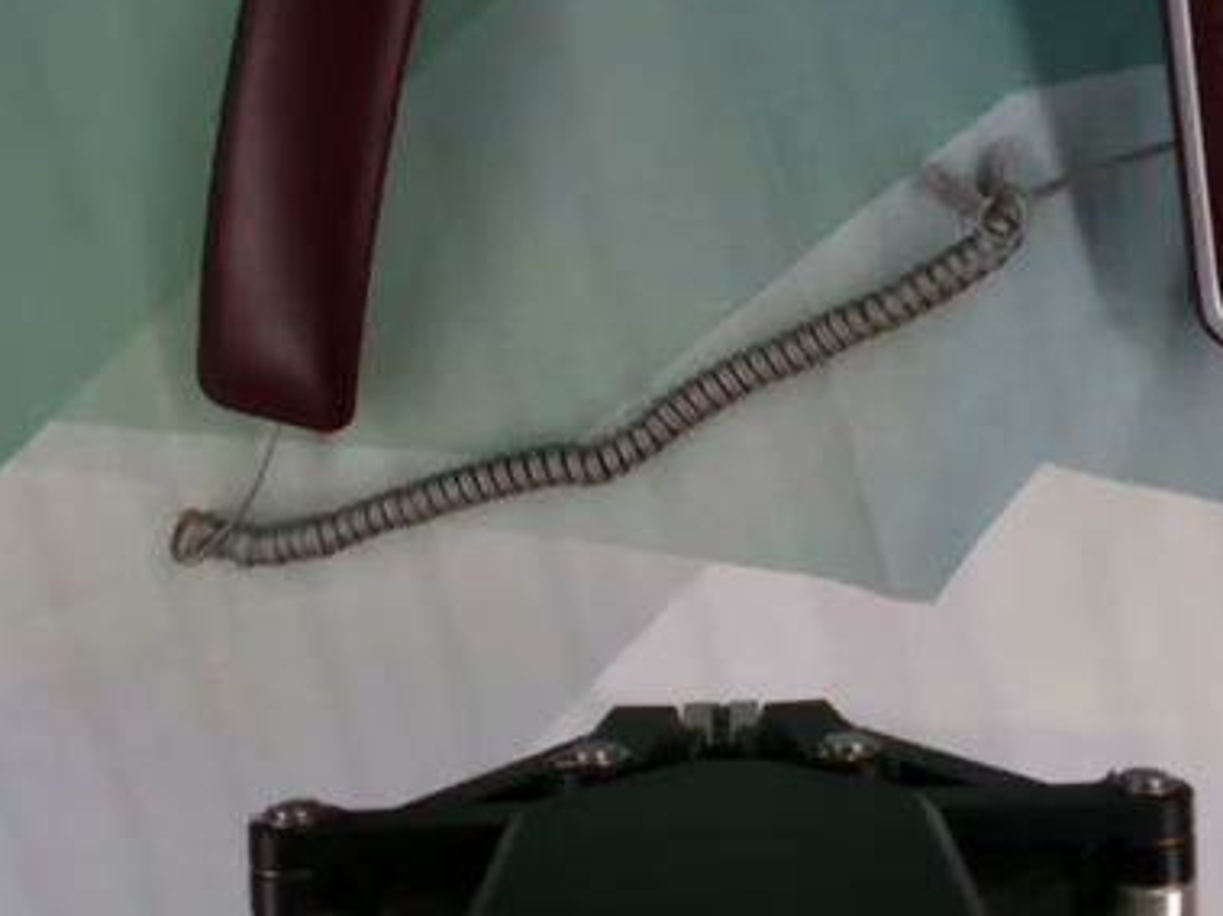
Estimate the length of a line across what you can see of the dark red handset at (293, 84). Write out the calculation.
Physical size ≈ 4.7 cm
Edges: (232, 72), (396, 105)
Size in pixels = √((396 − 232)² + (105 − 72)²) = 167 px
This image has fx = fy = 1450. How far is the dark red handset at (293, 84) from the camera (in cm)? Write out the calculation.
Distance from the camera = focal length × physical size / size in pixels = 1450 × 4.7 / 167 = 40.8 cm
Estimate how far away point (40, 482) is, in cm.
47.1
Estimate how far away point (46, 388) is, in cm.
46.7
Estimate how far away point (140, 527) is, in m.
0.470
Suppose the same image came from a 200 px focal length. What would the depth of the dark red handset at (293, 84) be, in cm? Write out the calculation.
Distance from the camera = focal length × physical size / size in pixels = 200 × 4.7 / 167 = 5.6 cm
